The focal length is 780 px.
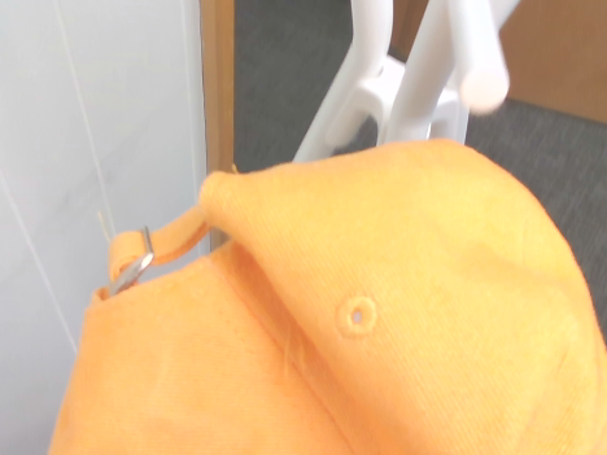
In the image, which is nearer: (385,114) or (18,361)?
(385,114)

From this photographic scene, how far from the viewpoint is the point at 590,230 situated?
5.719 ft

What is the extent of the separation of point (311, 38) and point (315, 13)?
0.08 meters

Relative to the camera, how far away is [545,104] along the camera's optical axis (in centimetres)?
184.7

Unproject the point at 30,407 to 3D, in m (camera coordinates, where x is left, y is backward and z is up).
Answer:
(0.316, -0.922, -0.209)

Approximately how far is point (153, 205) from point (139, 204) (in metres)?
0.04

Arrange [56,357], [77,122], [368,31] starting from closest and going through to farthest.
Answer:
[368,31]
[77,122]
[56,357]

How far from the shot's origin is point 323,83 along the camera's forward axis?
1.84m

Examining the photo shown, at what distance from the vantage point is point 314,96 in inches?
71.53

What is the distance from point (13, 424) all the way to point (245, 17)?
1.26m

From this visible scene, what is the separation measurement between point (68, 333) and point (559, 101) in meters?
1.33

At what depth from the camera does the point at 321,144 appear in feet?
1.38

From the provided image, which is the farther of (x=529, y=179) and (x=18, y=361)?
(x=529, y=179)

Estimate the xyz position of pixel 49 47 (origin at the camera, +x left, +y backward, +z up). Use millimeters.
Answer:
(201, -618, 143)

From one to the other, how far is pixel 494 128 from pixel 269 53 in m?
0.56

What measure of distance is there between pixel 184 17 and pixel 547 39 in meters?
1.13

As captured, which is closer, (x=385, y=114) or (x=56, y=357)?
(x=385, y=114)

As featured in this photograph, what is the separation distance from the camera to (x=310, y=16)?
1934 mm

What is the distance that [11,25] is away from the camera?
22.37 inches

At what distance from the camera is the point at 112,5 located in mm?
661

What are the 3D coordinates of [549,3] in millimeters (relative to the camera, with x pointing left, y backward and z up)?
(-502, -1613, 460)

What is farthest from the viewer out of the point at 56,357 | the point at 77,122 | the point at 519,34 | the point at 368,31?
the point at 519,34

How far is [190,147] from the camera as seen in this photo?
36.63 inches
